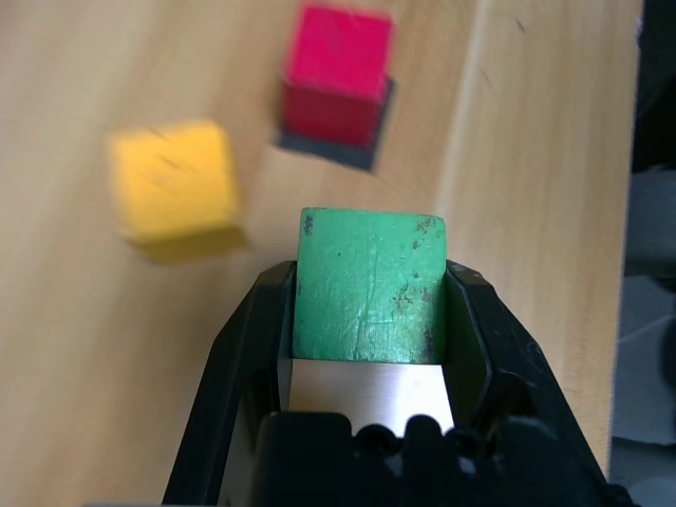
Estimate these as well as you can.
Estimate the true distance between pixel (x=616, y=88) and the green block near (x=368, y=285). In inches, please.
About 7.5 inches.
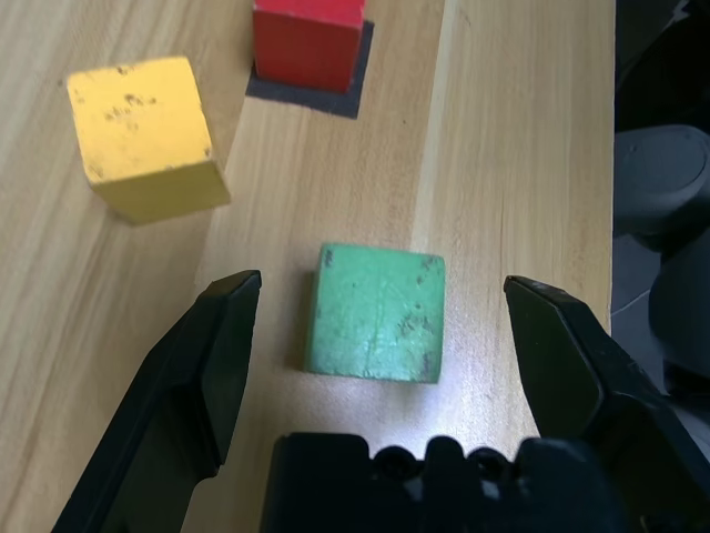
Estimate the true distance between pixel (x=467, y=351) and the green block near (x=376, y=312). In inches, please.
About 2.2 inches.
